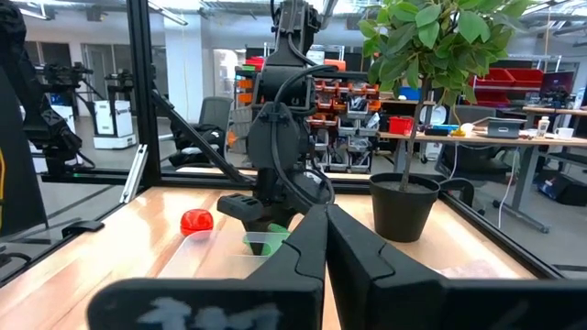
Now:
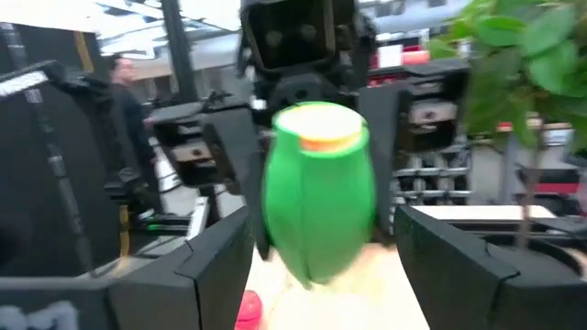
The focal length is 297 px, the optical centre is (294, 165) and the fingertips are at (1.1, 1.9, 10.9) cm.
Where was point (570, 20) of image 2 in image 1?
[439, 12]
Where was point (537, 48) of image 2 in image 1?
[424, 23]
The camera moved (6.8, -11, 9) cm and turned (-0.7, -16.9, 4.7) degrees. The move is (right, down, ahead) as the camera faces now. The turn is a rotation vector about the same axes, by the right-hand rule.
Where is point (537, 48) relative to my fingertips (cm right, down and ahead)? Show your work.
In image 1: (424, 23)
Lens distortion: small
Corrected for the turn = (424, 23) rotated by (0.7, 16.9, -4.7) degrees = (533, -27)
Parallax in y = -27 − 48 = -75 px
Pixels from centre = -27 − 165 = -192 px
Depth = (focal length × move down − pixels from centre × move ahead) ÷ parallax = (297 × (-11) − (-192) × 9) ÷ (-75) = (-3267 − (-1728)) ÷ (-75) = -1539 ÷ (-75) = 20.5 cm
Right of the camera ≈ 17.0 cm
Down from the camera ≈ -8.2 cm
From the fingertips = (right, down, depth) − fingertips = (17.0, -8.2, 20.5) − (1.1, 1.9, 10.9) = (15.9, -10.1, 9.6) cm
Between the fingers? no
